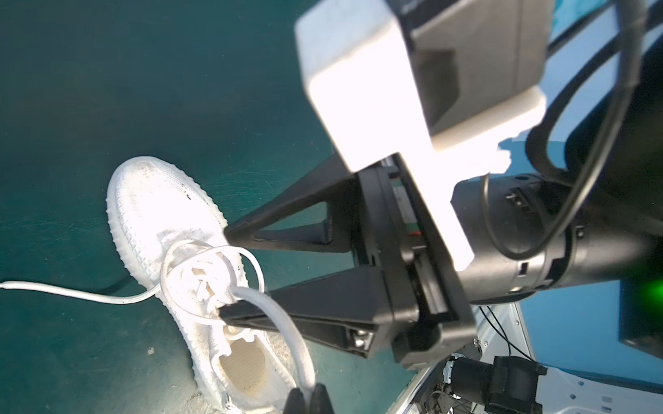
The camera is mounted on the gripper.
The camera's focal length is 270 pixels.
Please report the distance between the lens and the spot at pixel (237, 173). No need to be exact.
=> 12 inches.
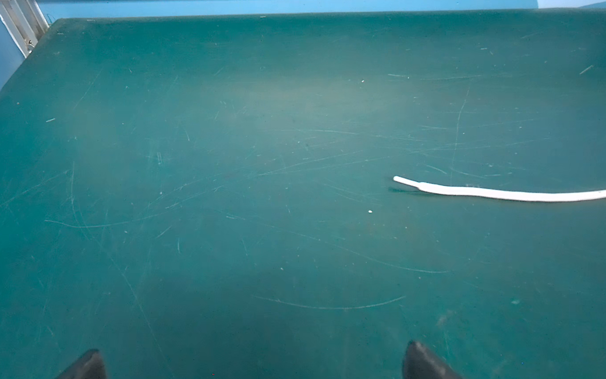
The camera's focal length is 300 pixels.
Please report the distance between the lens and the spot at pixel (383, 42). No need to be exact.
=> 13 inches.
